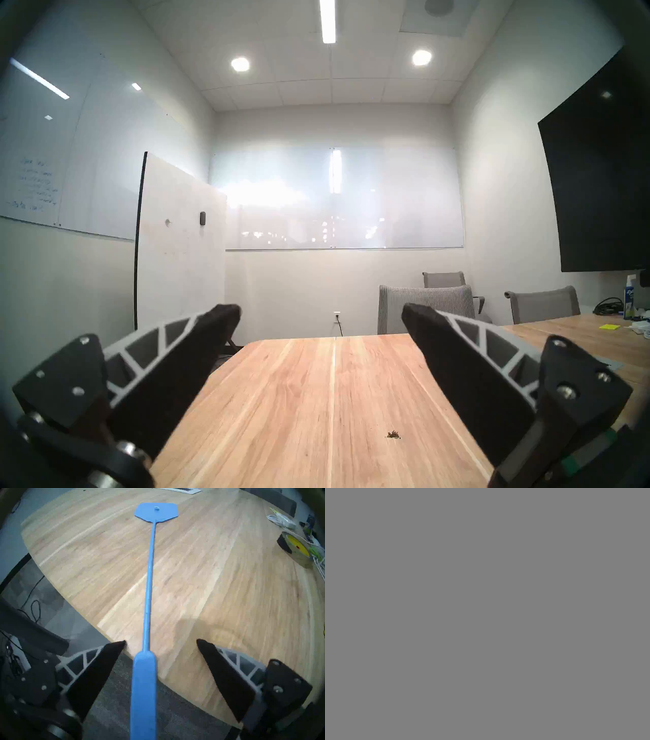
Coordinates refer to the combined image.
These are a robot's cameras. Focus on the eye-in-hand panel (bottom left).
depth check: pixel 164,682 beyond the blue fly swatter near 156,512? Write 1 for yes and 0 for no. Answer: 0
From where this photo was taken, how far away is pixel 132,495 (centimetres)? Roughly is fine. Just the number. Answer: 36
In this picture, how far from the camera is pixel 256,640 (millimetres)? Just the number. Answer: 125
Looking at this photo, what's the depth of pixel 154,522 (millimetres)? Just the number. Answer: 240
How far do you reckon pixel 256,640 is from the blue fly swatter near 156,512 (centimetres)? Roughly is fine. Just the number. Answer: 33
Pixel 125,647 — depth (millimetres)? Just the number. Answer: 122
